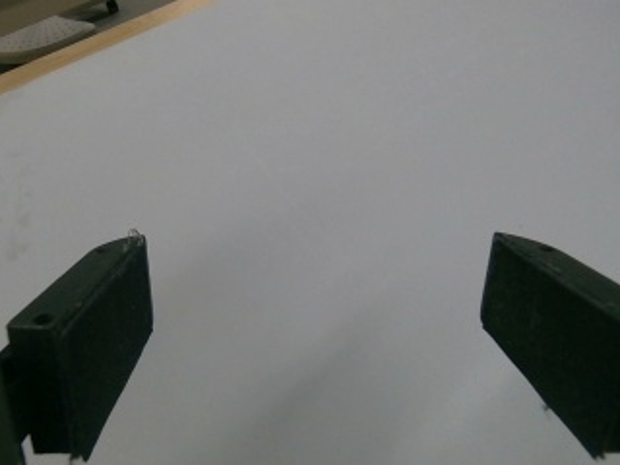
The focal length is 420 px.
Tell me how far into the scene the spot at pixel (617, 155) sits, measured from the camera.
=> ~0.219 metres
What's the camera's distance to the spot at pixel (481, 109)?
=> ~0.251 metres
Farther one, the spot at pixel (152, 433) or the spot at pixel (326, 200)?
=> the spot at pixel (326, 200)
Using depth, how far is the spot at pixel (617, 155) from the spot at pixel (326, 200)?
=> ~0.144 metres
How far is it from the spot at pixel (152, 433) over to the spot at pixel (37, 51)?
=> ~1.800 metres
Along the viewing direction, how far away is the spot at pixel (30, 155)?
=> ~0.260 metres
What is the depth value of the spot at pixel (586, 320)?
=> ~0.073 metres
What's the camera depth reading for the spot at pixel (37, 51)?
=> ~1.476 metres
